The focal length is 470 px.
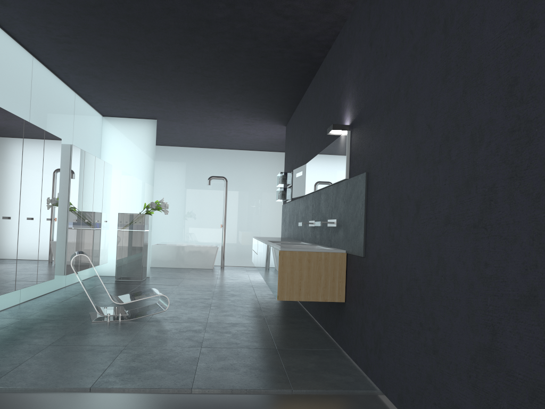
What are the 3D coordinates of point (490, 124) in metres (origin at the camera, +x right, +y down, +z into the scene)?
(1.09, -0.45, 2.37)

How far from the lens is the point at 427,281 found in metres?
3.04

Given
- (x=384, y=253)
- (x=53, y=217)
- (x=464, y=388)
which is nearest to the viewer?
(x=464, y=388)

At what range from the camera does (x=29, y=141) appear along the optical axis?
6.29 metres

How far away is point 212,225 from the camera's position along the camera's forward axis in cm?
1517

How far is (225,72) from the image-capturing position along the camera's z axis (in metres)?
7.65

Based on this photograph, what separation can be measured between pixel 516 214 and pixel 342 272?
10.00 feet

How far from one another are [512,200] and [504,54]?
0.72m

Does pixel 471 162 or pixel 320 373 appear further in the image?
pixel 320 373

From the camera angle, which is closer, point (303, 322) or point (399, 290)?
point (399, 290)

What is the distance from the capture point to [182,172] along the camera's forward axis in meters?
15.1

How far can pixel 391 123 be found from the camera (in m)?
3.86

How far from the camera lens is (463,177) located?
103 inches

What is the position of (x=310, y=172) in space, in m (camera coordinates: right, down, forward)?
(0.60, -0.68, 7.53)

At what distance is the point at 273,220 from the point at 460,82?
12733 mm

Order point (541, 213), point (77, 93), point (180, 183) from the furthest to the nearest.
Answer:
1. point (180, 183)
2. point (77, 93)
3. point (541, 213)

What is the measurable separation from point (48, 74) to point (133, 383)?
19.9ft

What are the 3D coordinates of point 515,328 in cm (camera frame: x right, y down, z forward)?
(108, 51, 209)

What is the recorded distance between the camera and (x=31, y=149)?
6.37 m

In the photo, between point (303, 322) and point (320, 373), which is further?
point (303, 322)

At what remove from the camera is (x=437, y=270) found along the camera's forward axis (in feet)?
9.50

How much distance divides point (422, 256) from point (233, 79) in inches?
227

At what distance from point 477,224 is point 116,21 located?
5163 mm
